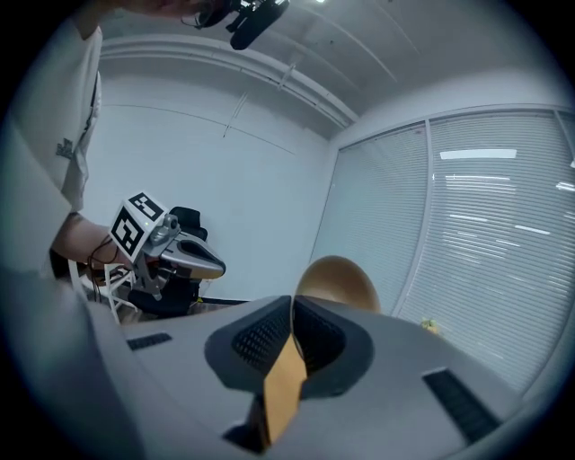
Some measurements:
Operator: the point at (x=251, y=110) or the point at (x=187, y=149) nearer to camera
Robot: The point at (x=187, y=149) is in front.
Operator: The point at (x=274, y=159) is how far from the camera?
Robot: Approximately 1.49 meters.
Operator: How far into the scene is the point at (x=224, y=239), counting from the camera?
Robot: It's 1.42 meters away.
